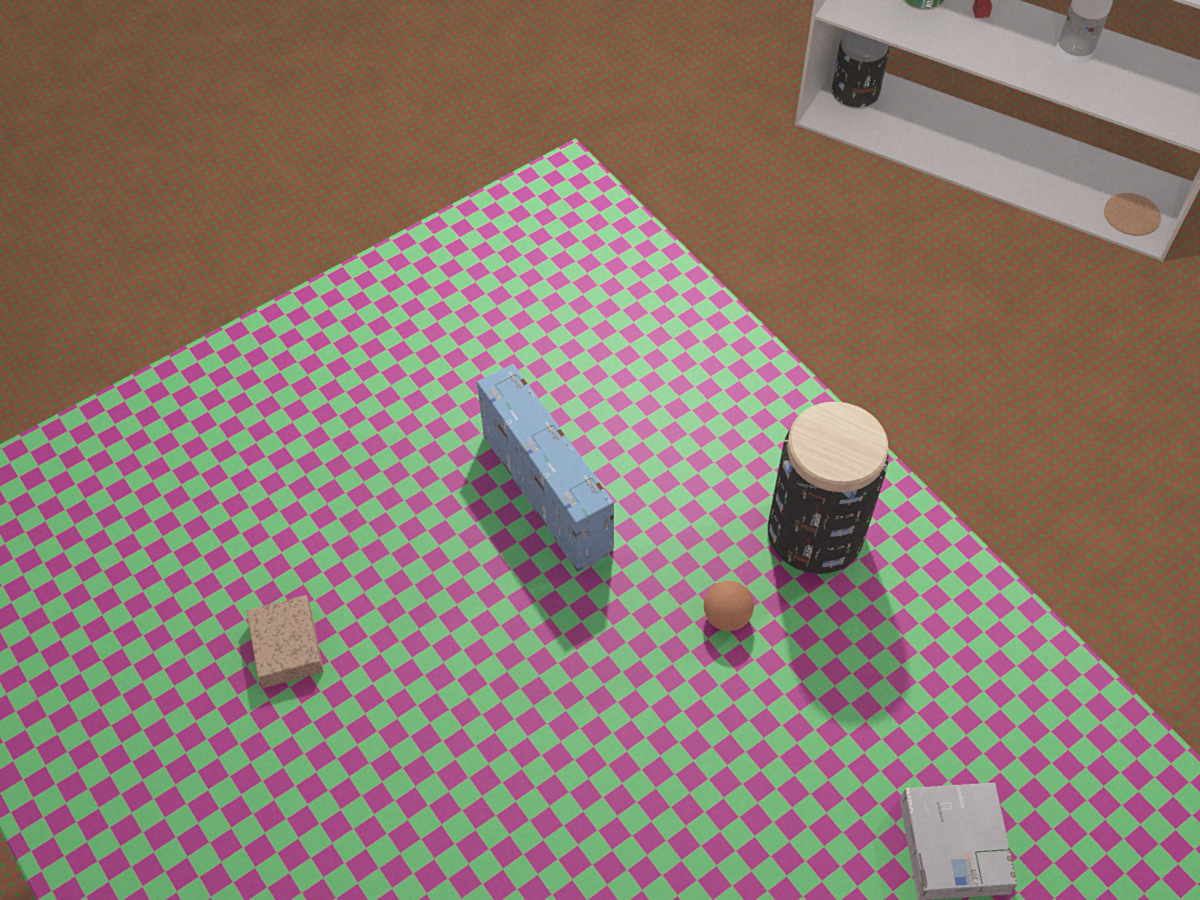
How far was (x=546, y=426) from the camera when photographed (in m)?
1.220

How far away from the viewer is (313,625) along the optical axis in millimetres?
1205

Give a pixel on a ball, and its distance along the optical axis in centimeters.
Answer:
(728, 605), 118.1 centimeters

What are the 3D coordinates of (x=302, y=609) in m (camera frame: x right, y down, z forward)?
(-0.253, 0.135, 1.200)

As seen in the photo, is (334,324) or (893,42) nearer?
(334,324)

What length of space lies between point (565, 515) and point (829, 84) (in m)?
1.607

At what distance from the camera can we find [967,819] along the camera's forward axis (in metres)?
1.095

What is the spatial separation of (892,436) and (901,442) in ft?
0.054

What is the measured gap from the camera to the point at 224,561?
1.250 m

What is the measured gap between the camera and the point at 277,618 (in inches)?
47.07

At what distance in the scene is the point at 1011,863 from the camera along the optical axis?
1.077 meters

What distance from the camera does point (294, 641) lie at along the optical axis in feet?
3.884

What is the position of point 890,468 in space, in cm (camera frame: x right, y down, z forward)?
(26.7, 1.7, 130.1)

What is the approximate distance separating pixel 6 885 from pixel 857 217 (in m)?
1.633

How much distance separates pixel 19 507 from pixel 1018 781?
0.902 metres

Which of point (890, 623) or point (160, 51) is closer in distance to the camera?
point (890, 623)

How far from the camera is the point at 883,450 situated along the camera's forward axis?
1.130 m

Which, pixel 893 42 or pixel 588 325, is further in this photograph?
pixel 893 42
